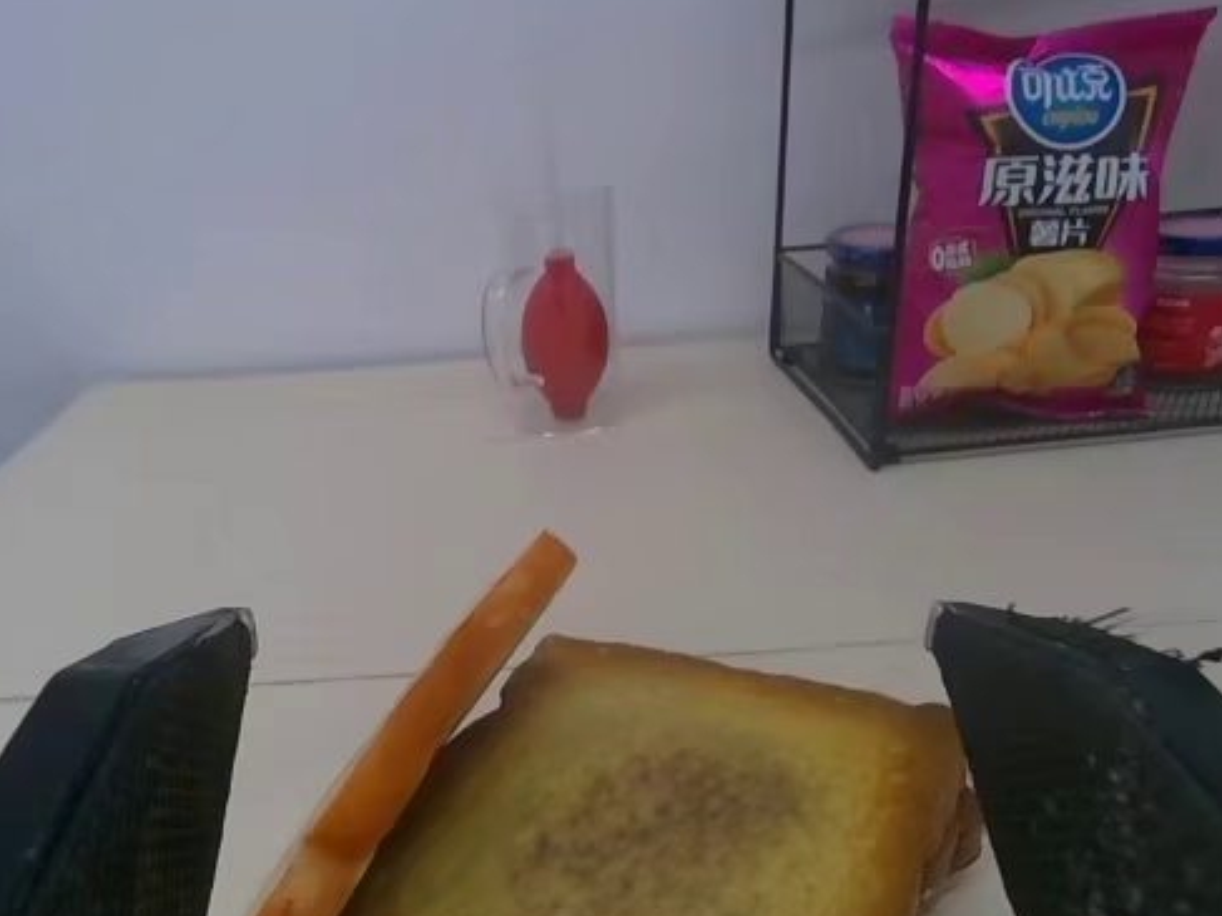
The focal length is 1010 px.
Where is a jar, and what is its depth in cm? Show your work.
Pixel: (1208, 269)
Opposite edges: (1184, 386), (1219, 214)
Apparent size = √((1219 − 1184)² + (386 − 214)²) = 176 px
Physical size ≈ 9.1 cm
Depth = focal length × physical size / apparent size = 1010 × 9.1 / 176 = 52.2 cm
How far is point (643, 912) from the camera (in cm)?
19.5
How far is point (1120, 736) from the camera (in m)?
0.07
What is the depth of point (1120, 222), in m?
0.46
